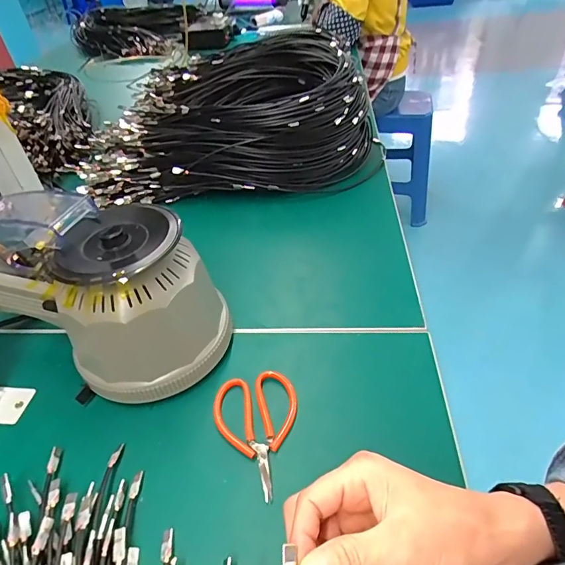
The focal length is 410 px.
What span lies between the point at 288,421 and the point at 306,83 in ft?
2.183

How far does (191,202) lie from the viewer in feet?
2.199

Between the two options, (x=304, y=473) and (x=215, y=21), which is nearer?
(x=304, y=473)

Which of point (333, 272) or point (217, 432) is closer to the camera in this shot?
point (217, 432)

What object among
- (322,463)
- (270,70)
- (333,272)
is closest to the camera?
(322,463)

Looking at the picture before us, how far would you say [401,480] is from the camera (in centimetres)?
22.7

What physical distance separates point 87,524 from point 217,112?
0.574 meters

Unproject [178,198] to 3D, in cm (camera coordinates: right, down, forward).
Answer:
(-17.6, -14.2, 69.0)

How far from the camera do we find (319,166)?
0.672 meters

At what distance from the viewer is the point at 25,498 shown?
336 millimetres

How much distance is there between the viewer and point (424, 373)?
1.357 ft

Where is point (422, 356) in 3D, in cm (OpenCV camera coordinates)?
(14.5, 7.7, 42.4)

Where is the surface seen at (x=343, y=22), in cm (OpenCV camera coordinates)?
(19.8, -84.8, 133.3)

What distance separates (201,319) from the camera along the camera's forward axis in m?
0.408

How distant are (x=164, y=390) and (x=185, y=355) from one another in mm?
38

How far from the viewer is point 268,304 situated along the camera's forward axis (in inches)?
19.02

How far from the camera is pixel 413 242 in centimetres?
194.2

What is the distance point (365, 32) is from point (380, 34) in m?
0.059

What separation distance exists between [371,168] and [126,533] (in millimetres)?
617

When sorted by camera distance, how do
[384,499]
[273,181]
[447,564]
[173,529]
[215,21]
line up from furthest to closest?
[215,21]
[273,181]
[173,529]
[384,499]
[447,564]

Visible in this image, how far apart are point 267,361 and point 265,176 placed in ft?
1.136

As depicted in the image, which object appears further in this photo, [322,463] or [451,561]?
[322,463]

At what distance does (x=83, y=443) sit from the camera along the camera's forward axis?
373mm
